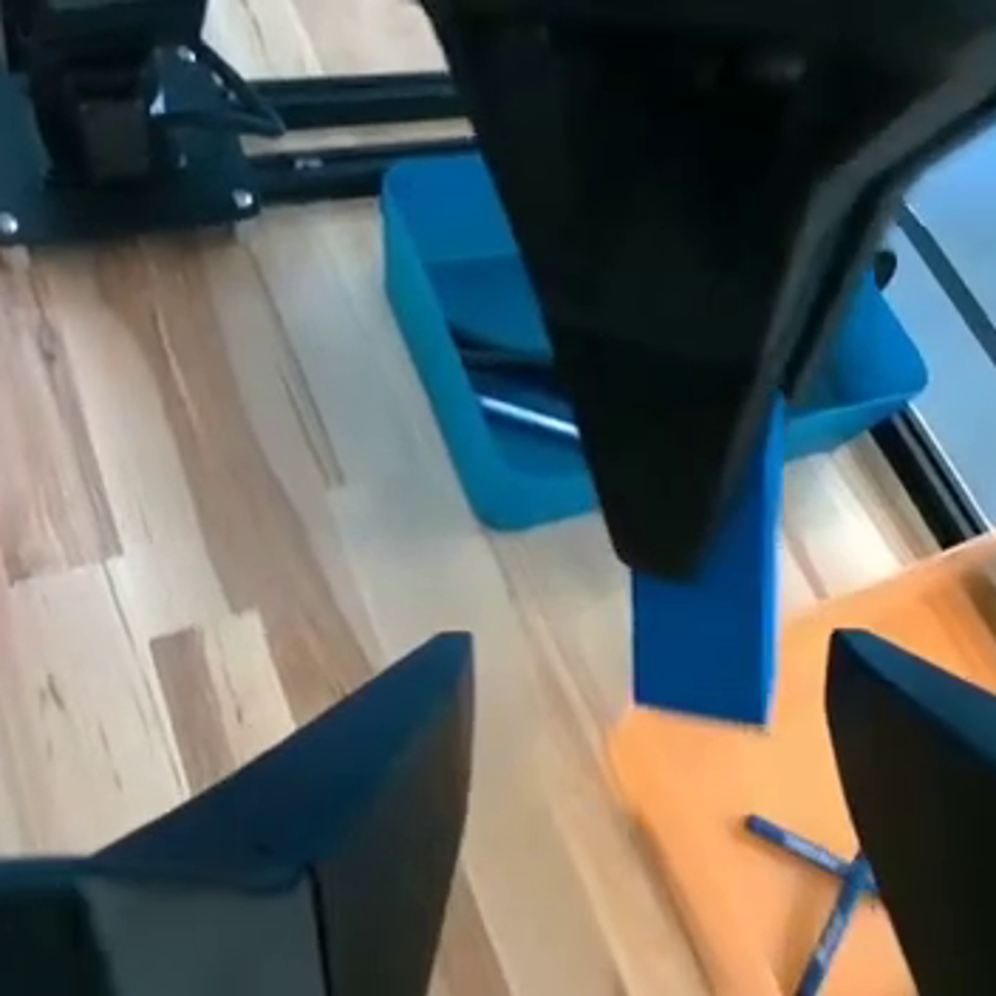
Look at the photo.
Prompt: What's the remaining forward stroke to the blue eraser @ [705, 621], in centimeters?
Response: ~2 centimeters

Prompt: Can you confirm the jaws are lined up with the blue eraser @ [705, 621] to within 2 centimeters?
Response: yes

